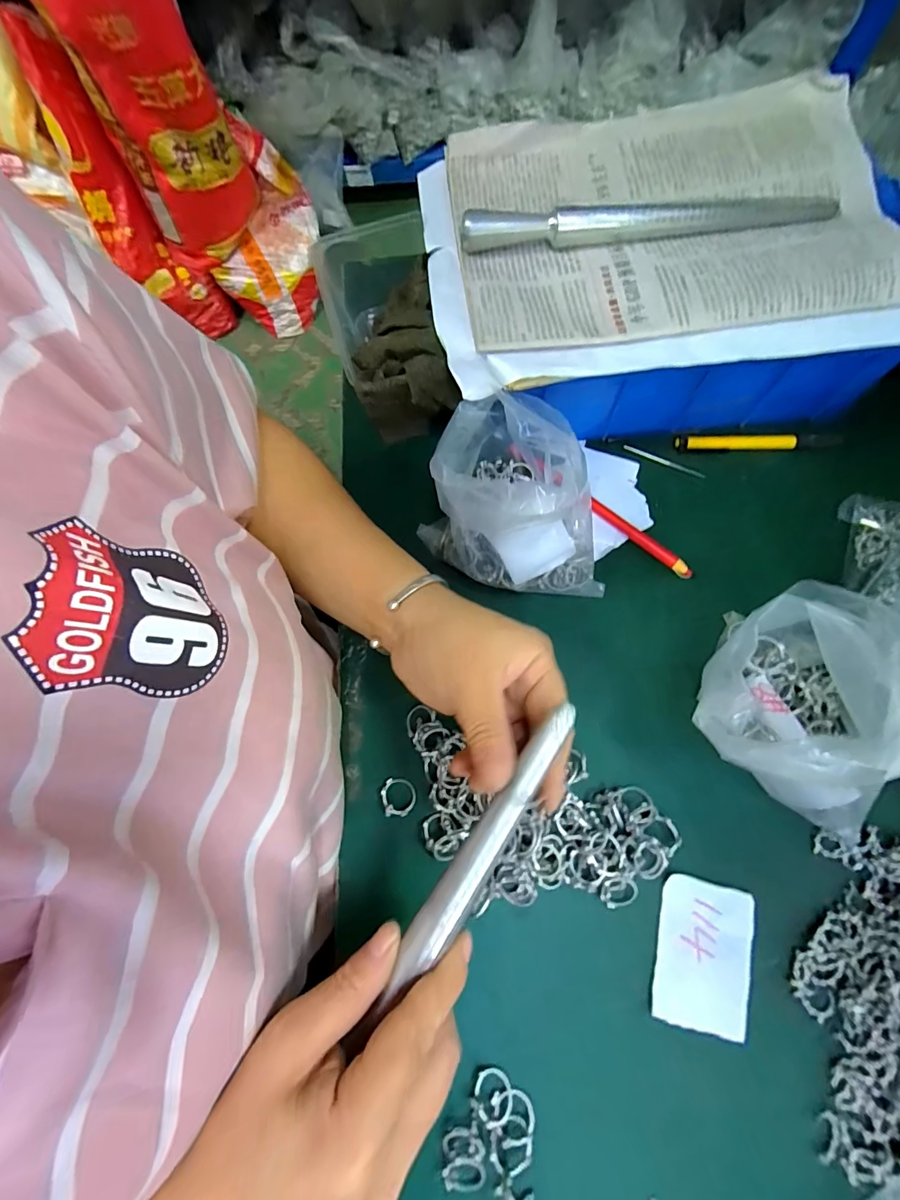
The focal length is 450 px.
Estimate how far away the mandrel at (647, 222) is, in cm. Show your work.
Edge pixels: (459, 232), (836, 217)
Real size across the line of sight ≈ 24.3 cm
Size in pixels = √((836 - 459)² + (232 - 217)²) = 377 px
Distance = focal length × real size / size in pixels = 450 × 24.3 / 377 = 29.0 cm
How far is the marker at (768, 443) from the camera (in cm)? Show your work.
Edge pixels: (673, 444), (841, 441)
Real size across the line of sight ≈ 13.2 cm
Size in pixels = √((841 - 673)² + (444 - 441)²) = 168 px
Distance = focal length × real size / size in pixels = 450 × 13.2 / 168 = 35.4 cm
